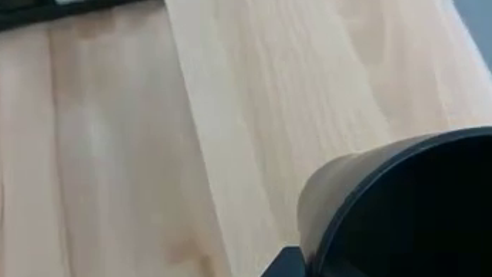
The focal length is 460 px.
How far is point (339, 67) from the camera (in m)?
0.303
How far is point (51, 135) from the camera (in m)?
0.452
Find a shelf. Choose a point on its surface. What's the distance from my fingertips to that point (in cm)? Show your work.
Where the fingertips would meet: at (318, 266), depth ≈ 10.9 cm
Shelf: at (289, 91), depth ≈ 29.7 cm
Forward = object depth − fingertip depth = 29.7 − 10.9 = 18.8 cm
Right of the fingertips ≈ 0.0 cm
Down from the fingertips ≈ -8.0 cm
Straight-line distance = √(forward² + right² + down²) = √(18.8² + 0.0² + (-8.0)²) = 20.4 cm
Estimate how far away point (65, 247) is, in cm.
41.1
